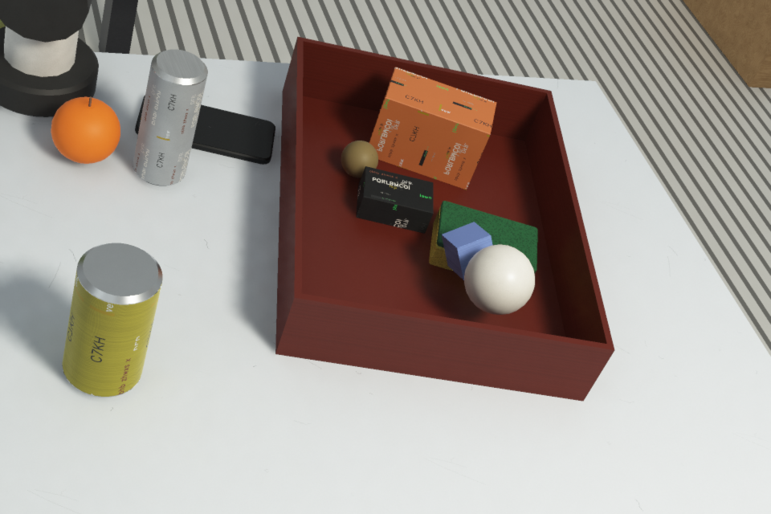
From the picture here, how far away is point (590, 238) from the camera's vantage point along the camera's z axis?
1.334 m

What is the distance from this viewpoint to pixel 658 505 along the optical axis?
42.60 inches

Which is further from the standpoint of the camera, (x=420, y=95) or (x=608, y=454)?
(x=420, y=95)

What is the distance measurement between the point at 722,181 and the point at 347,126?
1.835 meters

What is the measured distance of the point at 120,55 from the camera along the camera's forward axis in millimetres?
1334

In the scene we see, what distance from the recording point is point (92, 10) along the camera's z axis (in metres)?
2.737

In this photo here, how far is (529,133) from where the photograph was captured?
1.417m

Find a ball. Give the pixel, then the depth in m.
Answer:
[499, 279], 1.108 m

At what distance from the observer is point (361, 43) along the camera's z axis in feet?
9.685

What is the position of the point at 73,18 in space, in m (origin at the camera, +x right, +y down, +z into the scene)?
(-0.298, -0.228, 1.150)

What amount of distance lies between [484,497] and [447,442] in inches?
2.39

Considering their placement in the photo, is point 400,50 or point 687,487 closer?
point 687,487

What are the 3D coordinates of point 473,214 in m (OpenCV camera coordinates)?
(0.091, -0.044, 1.247)

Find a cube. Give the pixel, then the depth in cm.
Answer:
(464, 246), 115.2 cm

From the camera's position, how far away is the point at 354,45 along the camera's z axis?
2938 mm

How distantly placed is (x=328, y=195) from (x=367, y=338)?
23.2 centimetres

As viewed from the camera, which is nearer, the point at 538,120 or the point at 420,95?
the point at 420,95

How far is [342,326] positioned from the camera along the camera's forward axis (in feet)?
3.482

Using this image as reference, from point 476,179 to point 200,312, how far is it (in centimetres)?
39.6
